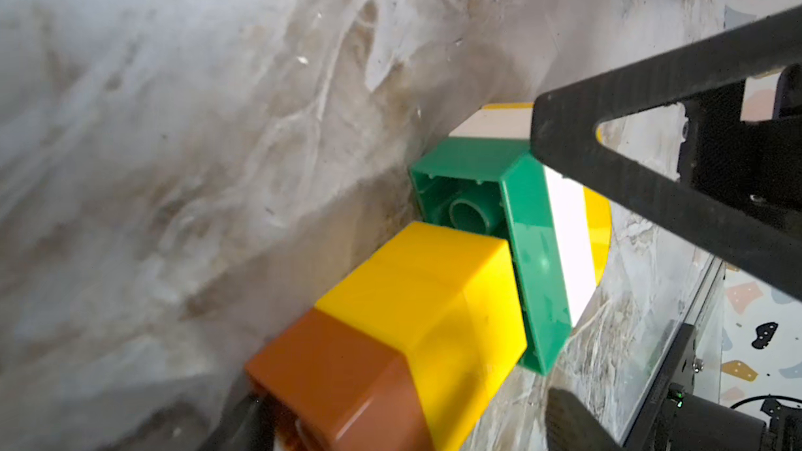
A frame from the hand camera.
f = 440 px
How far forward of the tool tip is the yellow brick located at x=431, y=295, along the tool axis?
1.3 cm or so.
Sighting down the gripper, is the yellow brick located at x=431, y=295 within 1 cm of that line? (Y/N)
N
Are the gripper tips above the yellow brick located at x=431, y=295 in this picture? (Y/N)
N.
